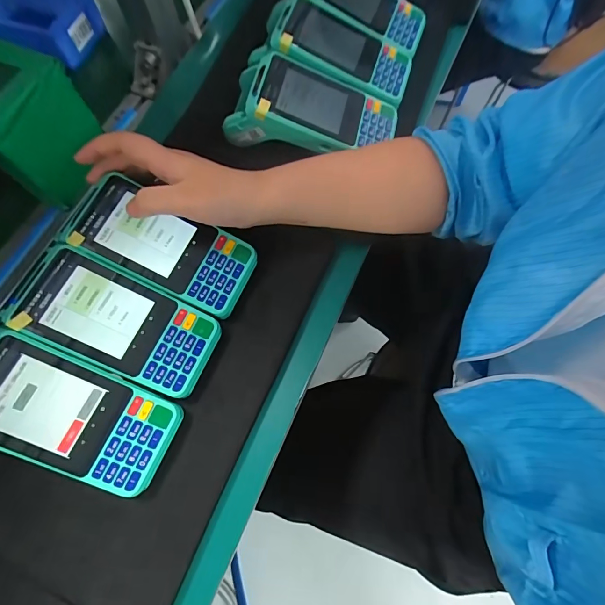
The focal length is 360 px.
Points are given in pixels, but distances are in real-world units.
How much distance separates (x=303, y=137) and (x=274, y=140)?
0.033 m

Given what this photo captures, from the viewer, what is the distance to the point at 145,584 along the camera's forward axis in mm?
267

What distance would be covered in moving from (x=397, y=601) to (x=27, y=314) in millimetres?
1216

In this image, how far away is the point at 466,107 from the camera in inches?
34.71

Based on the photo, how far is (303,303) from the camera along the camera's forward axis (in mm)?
353

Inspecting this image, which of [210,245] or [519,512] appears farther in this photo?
[210,245]

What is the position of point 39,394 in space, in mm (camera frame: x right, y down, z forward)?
(-192, 67, 266)

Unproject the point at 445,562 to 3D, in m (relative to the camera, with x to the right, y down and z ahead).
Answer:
(0.166, 0.301, 0.422)

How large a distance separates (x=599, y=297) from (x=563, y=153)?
0.406 ft

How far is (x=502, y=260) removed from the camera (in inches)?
10.82

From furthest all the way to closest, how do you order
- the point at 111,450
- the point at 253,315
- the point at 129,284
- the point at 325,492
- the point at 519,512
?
the point at 325,492 → the point at 253,315 → the point at 129,284 → the point at 111,450 → the point at 519,512

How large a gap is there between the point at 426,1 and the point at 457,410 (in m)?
0.500

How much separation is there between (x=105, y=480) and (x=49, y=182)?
265 millimetres

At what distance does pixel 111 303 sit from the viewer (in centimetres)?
29.4

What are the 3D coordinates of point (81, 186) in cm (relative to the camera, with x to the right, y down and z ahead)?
(-21.4, -11.3, 35.4)

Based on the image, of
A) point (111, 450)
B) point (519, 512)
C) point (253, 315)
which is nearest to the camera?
point (519, 512)

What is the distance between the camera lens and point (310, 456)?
50.1cm

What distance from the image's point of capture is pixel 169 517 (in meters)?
0.284

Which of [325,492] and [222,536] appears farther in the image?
[325,492]

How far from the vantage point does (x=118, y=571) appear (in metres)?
0.267

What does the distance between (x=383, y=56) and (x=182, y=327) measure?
363mm

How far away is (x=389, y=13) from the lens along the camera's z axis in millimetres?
461
